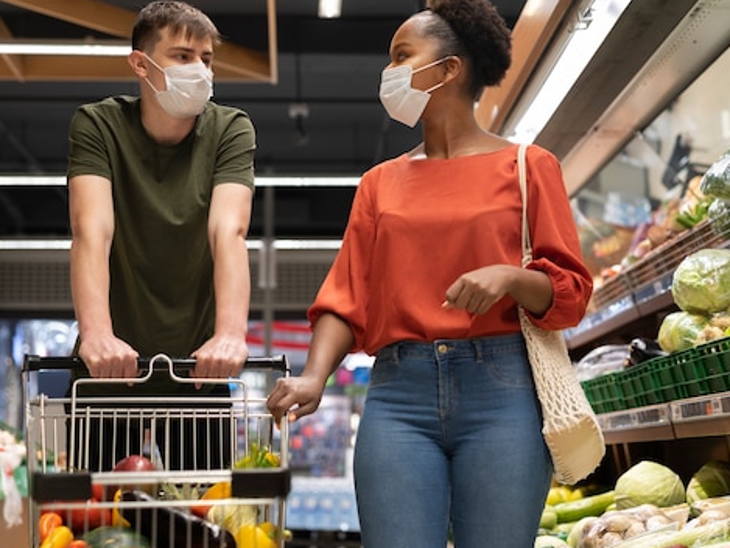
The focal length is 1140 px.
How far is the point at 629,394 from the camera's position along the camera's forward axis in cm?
363

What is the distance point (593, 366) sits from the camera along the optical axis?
14.8 feet

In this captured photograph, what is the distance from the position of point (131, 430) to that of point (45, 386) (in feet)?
44.4

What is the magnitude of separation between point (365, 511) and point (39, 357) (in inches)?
26.3

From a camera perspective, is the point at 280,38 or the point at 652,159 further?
the point at 280,38

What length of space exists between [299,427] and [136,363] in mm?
16233

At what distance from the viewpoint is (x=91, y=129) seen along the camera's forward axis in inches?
101

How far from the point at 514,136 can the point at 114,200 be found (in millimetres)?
2607

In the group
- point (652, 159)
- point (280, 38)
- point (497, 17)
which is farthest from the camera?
point (280, 38)

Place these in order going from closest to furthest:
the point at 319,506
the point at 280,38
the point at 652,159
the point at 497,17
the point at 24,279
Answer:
the point at 497,17
the point at 652,159
the point at 280,38
the point at 319,506
the point at 24,279

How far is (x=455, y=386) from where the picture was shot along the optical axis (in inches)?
84.4

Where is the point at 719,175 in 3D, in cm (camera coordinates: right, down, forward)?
(106, -30, 345)

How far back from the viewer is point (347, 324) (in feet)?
7.78

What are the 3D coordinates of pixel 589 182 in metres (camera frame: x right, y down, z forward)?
(1.17, -0.47, 5.98)

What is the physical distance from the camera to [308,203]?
16.6 meters

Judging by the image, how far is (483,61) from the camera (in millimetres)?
2436

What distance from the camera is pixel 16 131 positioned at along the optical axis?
14505mm

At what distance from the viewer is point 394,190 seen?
2.37m

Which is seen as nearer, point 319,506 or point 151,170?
point 151,170

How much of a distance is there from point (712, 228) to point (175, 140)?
182 cm

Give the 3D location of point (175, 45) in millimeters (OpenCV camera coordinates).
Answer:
(-441, -529, 2650)

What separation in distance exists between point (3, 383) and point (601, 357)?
1570cm

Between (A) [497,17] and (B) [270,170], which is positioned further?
(B) [270,170]
